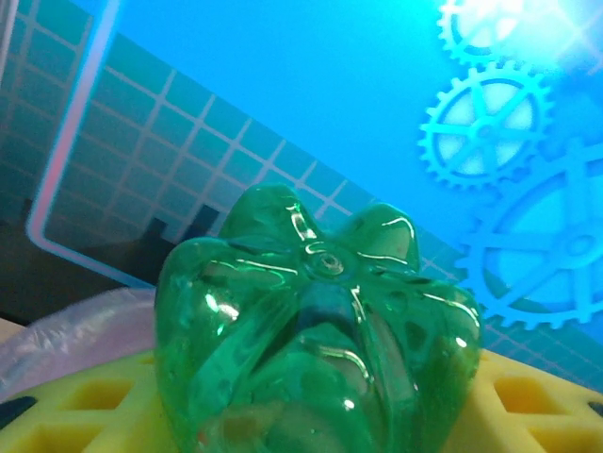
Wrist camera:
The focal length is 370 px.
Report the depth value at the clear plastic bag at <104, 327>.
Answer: 24.9cm
